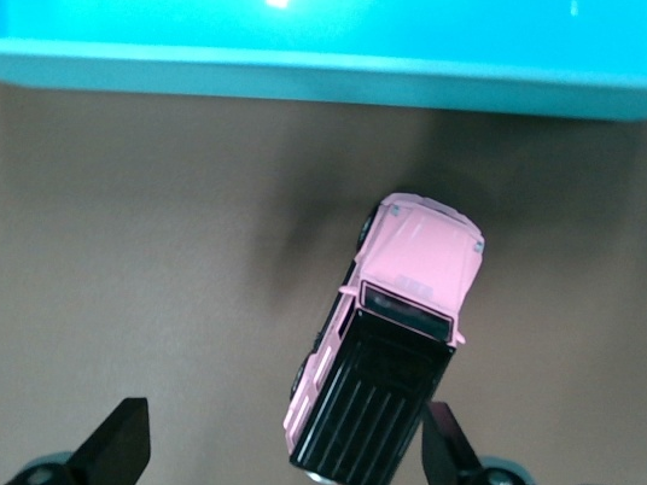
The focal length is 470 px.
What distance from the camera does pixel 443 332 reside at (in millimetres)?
182

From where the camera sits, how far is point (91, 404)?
234 mm

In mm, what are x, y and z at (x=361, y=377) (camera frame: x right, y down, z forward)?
(15, 52, 179)

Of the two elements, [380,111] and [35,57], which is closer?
[35,57]

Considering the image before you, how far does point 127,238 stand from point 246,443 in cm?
11.9

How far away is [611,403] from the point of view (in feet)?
0.767

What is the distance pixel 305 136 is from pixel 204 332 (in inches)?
4.23

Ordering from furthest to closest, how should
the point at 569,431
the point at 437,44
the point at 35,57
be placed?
the point at 569,431
the point at 437,44
the point at 35,57

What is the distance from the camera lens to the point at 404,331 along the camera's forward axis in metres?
0.178

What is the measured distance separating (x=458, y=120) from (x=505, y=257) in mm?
70

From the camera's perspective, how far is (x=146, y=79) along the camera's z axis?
16.9cm

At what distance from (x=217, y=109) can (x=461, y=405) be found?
0.188m

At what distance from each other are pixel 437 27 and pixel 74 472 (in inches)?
8.51

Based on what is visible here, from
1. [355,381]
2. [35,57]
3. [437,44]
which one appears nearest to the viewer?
[35,57]

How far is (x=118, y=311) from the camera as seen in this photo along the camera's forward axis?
229mm

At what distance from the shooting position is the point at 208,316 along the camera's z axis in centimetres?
23.0

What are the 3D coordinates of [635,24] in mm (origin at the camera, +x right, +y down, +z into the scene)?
(142, -99, 211)

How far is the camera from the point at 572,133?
22.0cm

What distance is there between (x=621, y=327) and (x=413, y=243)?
0.401ft

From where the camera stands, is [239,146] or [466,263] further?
[239,146]

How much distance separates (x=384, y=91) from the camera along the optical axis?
17.0 centimetres

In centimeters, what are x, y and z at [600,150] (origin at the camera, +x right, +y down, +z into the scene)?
(13.1, -4.4, 22.0)

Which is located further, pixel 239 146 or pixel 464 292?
pixel 239 146
